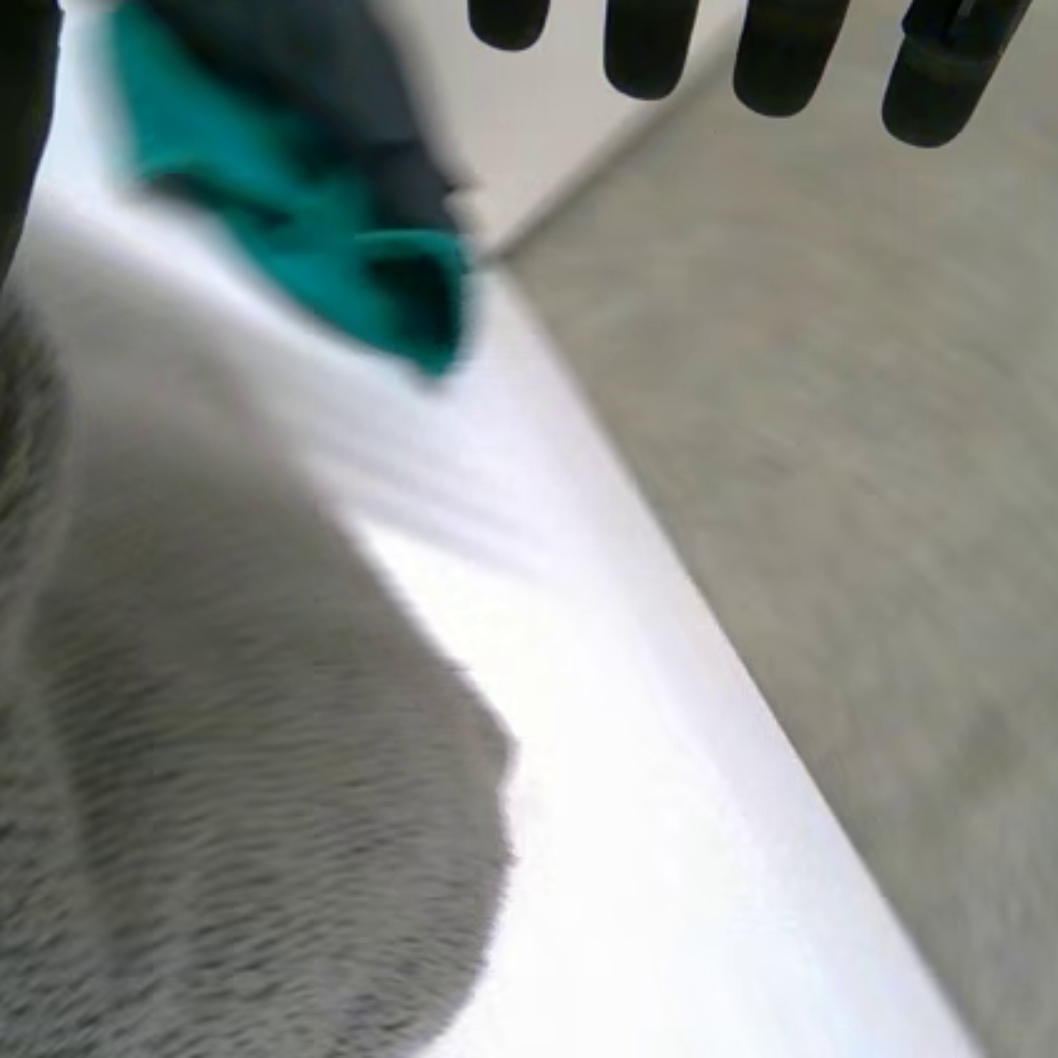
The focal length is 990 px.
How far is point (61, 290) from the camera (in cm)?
33.9
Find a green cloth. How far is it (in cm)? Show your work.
Pixel: (209, 141)
Edge pixels: (117, 67), (462, 336)
Apparent size = √((462 - 117)² + (336 - 67)²) = 437 px
Physical size ≈ 21.3 cm
Depth = focal length × physical size / apparent size = 990 × 21.3 / 437 = 48.3 cm
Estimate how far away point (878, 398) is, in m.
0.713
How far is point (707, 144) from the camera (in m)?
0.882
